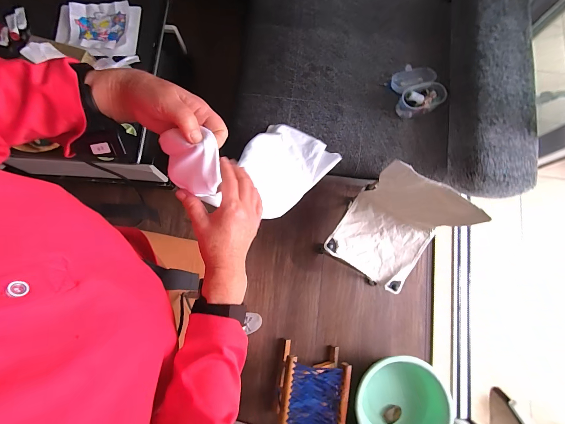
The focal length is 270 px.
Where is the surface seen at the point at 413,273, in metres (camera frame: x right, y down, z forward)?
(0.593, 0.278, 1.235)

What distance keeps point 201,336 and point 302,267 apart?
3.027 feet

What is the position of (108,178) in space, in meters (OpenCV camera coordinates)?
(-0.735, -0.142, 1.149)

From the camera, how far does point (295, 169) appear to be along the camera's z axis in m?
0.89

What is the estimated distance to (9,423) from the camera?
150mm

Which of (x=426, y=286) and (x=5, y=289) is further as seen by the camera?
(x=426, y=286)

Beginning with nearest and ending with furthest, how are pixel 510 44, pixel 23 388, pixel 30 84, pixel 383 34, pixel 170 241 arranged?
pixel 23 388, pixel 30 84, pixel 170 241, pixel 510 44, pixel 383 34

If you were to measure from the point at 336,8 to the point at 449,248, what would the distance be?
1.10 metres

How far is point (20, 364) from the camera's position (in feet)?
0.55

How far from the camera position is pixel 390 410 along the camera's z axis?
1.07 meters

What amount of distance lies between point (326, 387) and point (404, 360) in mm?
340

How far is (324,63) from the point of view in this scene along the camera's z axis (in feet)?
3.17

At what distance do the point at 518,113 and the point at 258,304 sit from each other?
1.13m

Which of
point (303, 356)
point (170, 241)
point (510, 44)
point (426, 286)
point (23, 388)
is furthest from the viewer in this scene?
point (426, 286)

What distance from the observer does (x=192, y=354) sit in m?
0.30

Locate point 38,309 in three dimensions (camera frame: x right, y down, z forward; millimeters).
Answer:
(-168, 67, 188)

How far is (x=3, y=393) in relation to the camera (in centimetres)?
15.4

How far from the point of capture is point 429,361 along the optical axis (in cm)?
108.0

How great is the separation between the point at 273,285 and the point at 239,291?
2.904 ft

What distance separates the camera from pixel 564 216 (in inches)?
55.60

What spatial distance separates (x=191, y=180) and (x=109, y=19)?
1025 millimetres

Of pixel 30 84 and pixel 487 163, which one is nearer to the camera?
pixel 30 84
